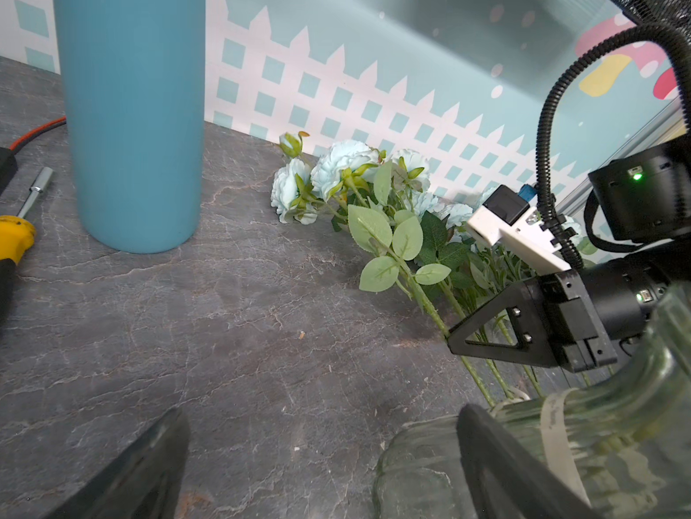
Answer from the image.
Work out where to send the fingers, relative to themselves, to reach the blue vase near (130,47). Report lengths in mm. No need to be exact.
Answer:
Left 106 millimeters, up 111 millimeters and forward 134 millimeters.
